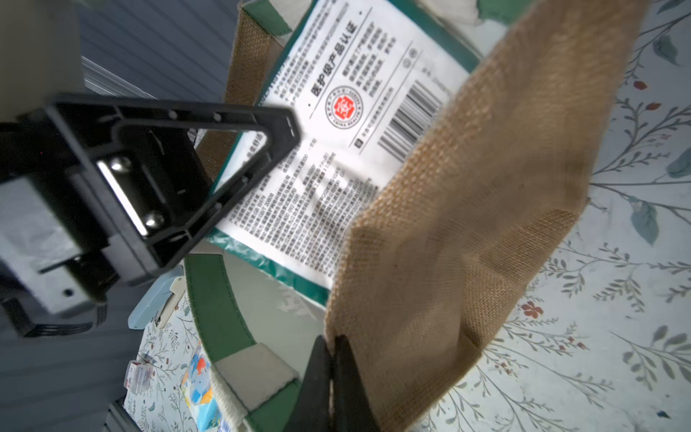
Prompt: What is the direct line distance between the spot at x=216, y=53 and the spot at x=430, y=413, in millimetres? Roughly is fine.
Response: 630 mm

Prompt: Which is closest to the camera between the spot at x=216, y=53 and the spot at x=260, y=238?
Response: The spot at x=260, y=238

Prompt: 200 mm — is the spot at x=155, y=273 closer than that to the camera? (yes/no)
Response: Yes

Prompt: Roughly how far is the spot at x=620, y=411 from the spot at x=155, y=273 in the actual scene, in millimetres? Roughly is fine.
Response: 334 mm

